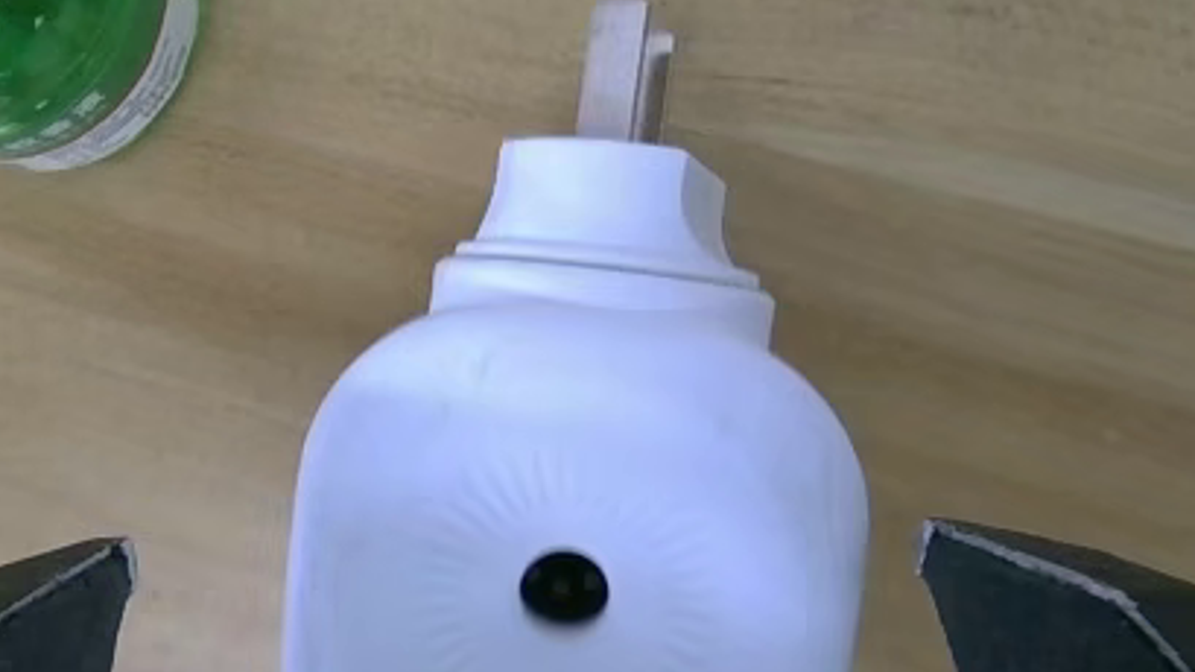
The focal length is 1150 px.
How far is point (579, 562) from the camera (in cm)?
10.4
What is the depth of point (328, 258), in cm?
15.0
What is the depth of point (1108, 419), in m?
0.140
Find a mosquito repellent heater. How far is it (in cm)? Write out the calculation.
Position in the image: (579, 544)
Edge pixels: (326, 402), (857, 469)
Size in the image = sqrt((857 - 326)**2 + (469 - 402)**2) = 535 px
Physical size ~ 5.0 cm
Distance = focal length * physical size / size in the image = 1150 * 5.0 / 535 = 10.7 cm
